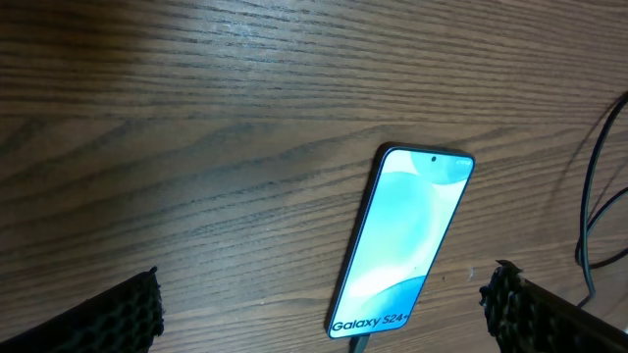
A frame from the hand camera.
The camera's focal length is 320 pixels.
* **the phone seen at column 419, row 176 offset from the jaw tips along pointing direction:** 0.112 metres
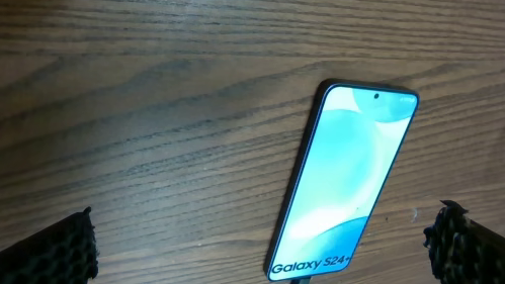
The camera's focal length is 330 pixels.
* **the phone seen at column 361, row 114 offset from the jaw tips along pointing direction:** 0.112 metres
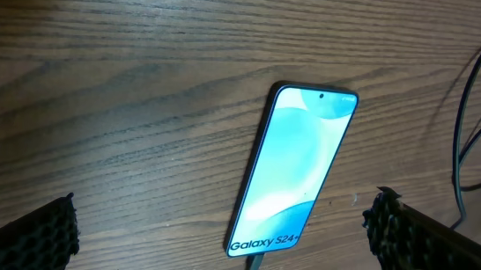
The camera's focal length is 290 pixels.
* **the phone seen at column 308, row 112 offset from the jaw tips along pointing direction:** 0.112 metres
